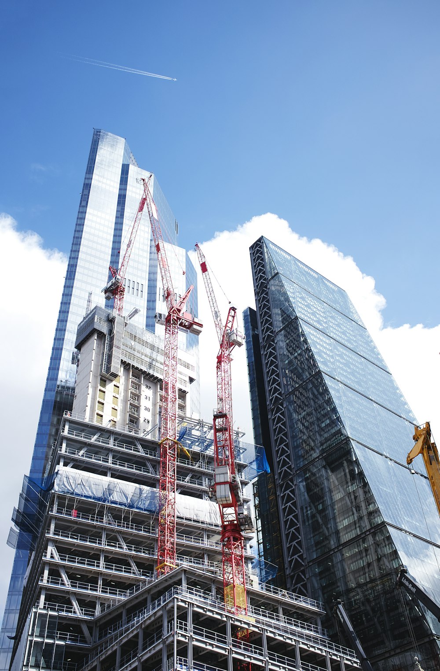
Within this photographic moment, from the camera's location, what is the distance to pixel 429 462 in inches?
2702

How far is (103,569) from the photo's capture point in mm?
77812

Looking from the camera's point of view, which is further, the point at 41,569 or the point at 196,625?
the point at 41,569

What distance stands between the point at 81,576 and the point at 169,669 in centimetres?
2647

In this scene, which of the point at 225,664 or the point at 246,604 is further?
the point at 246,604

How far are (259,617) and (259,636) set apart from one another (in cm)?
776

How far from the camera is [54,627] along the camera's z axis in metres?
68.6

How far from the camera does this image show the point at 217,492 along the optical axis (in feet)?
255

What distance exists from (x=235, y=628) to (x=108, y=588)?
20.3 meters

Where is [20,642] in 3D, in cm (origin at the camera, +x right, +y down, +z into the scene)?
(-2305, 3537, 7306)

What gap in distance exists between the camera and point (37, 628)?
6762 centimetres

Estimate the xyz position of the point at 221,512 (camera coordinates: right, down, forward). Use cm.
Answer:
(25, 2216, 7931)

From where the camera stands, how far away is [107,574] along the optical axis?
7838cm

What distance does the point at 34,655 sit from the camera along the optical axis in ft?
214

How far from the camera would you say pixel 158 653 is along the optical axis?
58.6 metres

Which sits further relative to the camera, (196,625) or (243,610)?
(243,610)

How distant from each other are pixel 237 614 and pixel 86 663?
1744 centimetres

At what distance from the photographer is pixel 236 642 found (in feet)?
204

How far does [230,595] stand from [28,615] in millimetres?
23658

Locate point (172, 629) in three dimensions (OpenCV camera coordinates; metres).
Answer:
(-4.34, 26.73, 57.69)

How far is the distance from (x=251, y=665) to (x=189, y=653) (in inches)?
342
